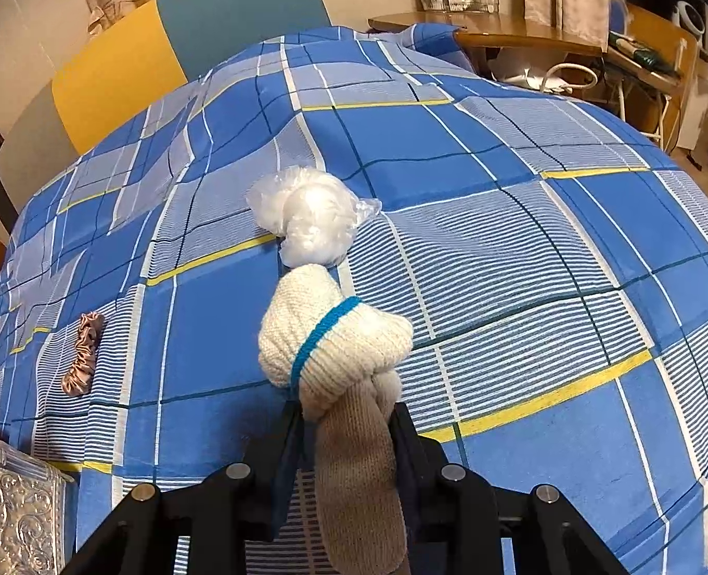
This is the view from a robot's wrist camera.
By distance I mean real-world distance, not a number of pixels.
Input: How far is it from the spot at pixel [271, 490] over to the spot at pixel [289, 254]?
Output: 13.9 centimeters
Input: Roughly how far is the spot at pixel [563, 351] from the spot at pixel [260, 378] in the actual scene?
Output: 16.7 centimeters
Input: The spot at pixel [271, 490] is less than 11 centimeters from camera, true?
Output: yes
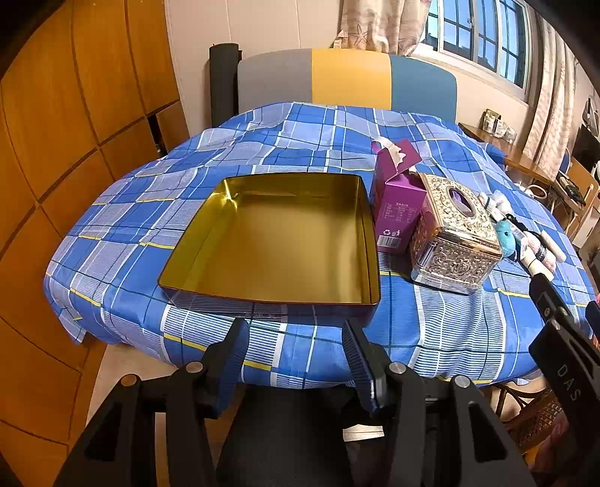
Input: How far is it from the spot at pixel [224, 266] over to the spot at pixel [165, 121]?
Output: 125.8 centimeters
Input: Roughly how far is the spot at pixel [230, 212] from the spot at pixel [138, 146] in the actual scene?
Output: 94.9 centimeters
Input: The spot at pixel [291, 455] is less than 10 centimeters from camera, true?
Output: no
